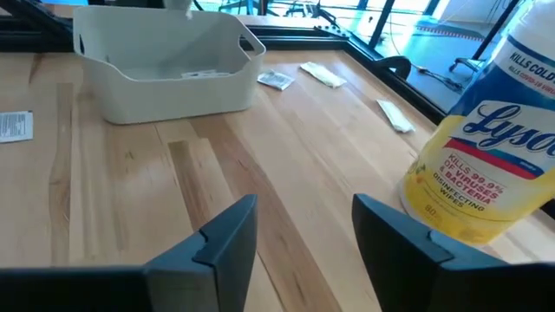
the small white packet @ (313, 68) left or right of hand = right
the small white packet @ (313, 68) offset from the fingertips along pointing direction = 444 millimeters
fingers-to-small white packet @ (313, 68) vertical offset, tool frame = up by 25 millimeters
